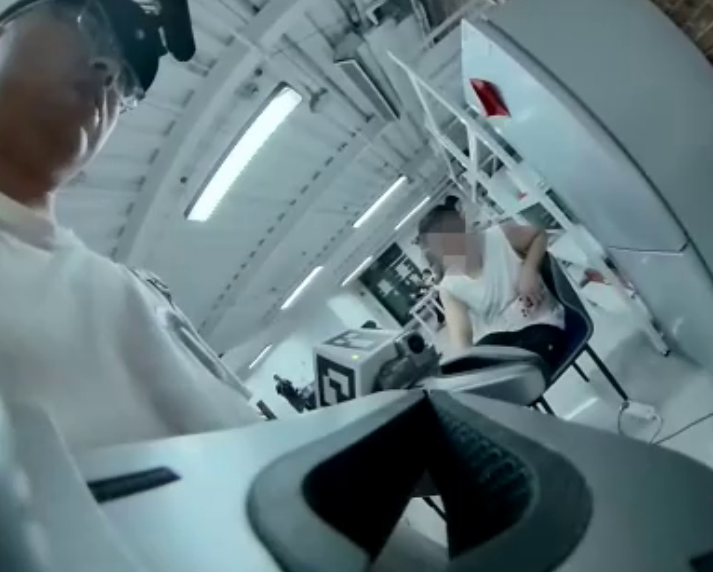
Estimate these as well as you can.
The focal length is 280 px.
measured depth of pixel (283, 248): 14.3 ft
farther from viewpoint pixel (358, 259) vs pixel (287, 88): pixel (358, 259)
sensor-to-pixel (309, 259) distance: 14.4 ft
